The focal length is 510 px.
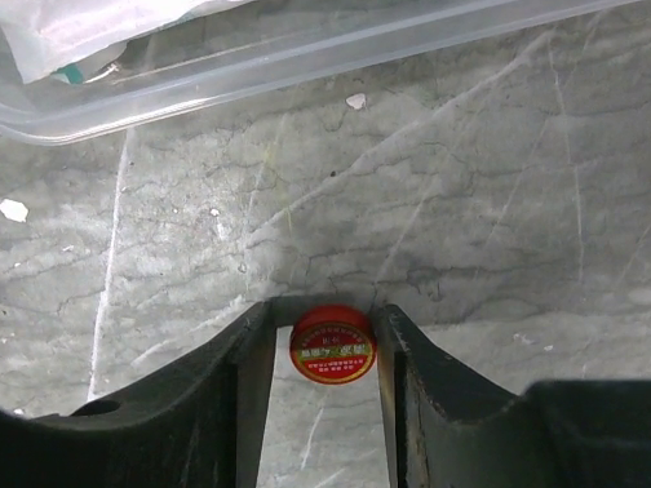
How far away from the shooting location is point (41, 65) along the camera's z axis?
0.357 ft

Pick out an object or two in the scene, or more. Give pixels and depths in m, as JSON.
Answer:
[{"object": "small red round tin", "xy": [333, 346], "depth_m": 0.148}]

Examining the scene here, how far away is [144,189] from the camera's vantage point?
0.445 feet

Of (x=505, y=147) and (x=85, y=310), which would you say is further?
(x=85, y=310)

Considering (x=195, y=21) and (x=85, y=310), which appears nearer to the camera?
(x=195, y=21)

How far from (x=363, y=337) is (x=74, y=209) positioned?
8.7cm

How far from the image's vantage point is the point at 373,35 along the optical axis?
11.5 centimetres

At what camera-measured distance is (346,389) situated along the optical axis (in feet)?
0.542

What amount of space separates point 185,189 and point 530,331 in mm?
108

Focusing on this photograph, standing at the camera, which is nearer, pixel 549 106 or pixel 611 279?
pixel 549 106

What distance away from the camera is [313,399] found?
168 millimetres

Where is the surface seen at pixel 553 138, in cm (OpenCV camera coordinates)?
(5.6, -2.6, 12.3)

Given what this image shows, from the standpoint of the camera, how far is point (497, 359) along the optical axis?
0.156 metres

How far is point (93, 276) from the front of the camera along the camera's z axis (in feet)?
0.491

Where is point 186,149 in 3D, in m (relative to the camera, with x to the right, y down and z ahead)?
(-0.035, -0.024, 0.130)

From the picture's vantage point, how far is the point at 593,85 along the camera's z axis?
117 millimetres

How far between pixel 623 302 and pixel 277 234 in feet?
0.336
